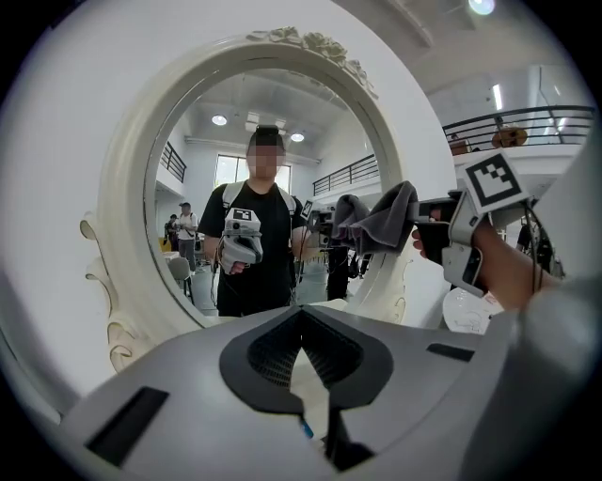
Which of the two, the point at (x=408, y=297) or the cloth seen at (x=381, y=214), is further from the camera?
It would be the point at (x=408, y=297).
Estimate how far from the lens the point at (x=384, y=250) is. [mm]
Roughly 216 mm from the viewpoint.
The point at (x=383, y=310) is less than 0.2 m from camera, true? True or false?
false
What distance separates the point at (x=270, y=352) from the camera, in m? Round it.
The point at (x=270, y=352) sits about 0.07 m away.
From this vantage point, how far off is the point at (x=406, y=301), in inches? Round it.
About 14 in from the camera.
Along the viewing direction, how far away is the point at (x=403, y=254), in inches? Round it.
It's about 11 in away.
